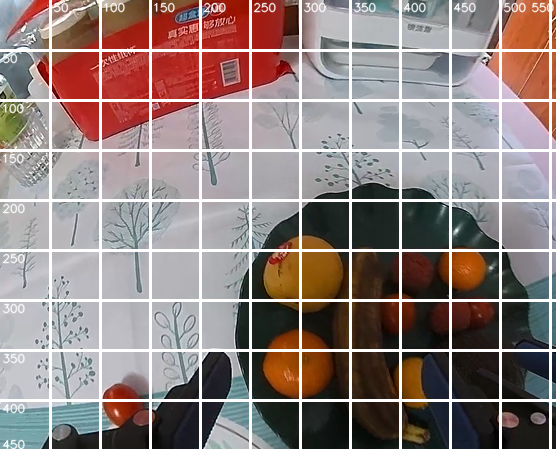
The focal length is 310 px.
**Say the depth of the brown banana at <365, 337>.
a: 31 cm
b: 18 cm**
b

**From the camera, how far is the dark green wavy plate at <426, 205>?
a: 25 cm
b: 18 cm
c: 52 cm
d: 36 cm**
a

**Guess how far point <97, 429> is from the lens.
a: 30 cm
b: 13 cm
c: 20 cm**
c

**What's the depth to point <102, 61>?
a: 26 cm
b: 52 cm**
a

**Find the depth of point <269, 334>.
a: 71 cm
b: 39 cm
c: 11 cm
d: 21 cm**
d

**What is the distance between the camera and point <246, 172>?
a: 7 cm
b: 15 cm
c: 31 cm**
c

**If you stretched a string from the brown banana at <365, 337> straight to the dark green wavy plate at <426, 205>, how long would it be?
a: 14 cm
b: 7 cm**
a

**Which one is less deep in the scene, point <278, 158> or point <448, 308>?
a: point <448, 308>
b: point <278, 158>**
a

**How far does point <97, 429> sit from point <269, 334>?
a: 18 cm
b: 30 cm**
a

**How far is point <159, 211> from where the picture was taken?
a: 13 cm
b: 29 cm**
b

